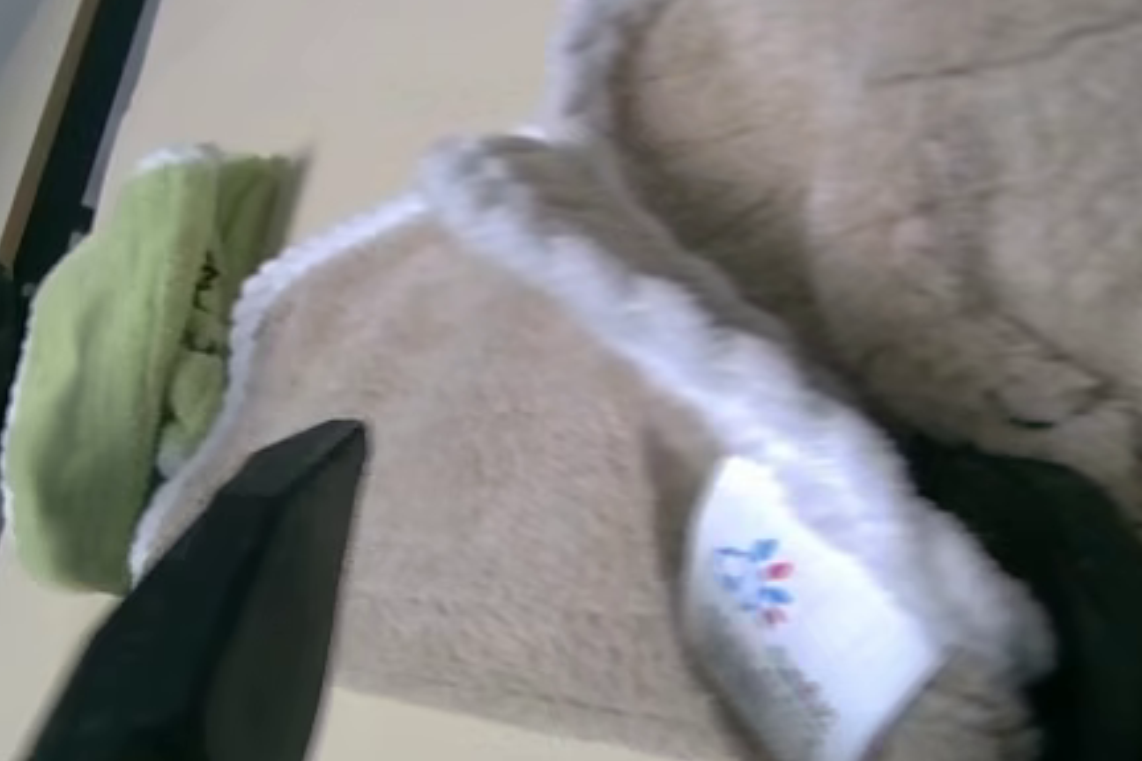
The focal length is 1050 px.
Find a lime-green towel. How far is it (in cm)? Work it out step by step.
Position in the image: (125, 358)
Edges: (52, 579), (193, 150)
Apparent size = √((193 - 52)² + (579 - 150)²) = 452 px
Physical size ≈ 14.7 cm
Depth = focal length × physical size / apparent size = 1050 × 14.7 / 452 = 34.1 cm
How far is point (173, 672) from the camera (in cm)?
7.7
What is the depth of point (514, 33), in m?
0.264
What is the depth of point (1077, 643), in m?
0.084
